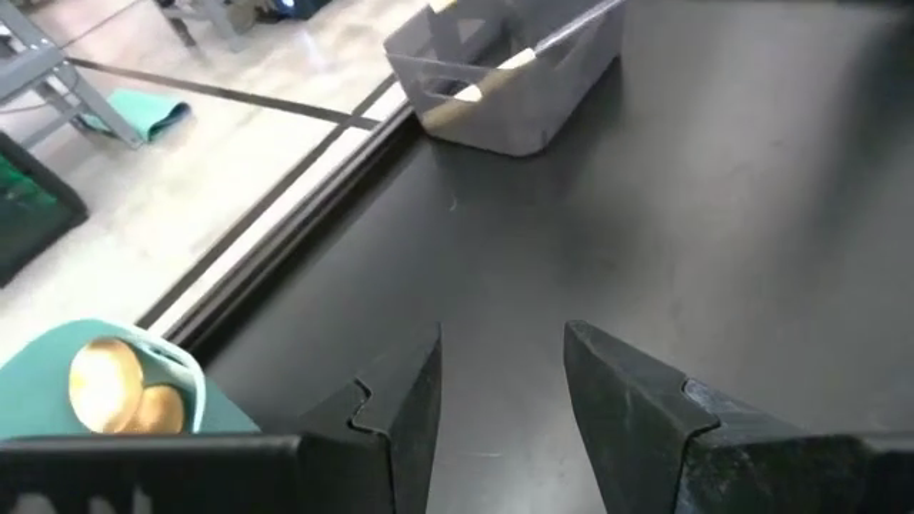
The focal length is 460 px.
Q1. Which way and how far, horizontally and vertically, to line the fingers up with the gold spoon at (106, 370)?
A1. Left 8.1 inches, then down 3.4 inches

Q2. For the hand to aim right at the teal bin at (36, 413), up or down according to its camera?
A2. Down

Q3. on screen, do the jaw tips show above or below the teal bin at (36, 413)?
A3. Above

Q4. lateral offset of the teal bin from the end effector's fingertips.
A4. Left 9.6 inches

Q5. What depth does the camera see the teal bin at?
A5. 9.9 inches

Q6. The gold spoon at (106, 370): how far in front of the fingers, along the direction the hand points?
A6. 4.7 inches

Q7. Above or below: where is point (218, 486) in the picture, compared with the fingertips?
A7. Below

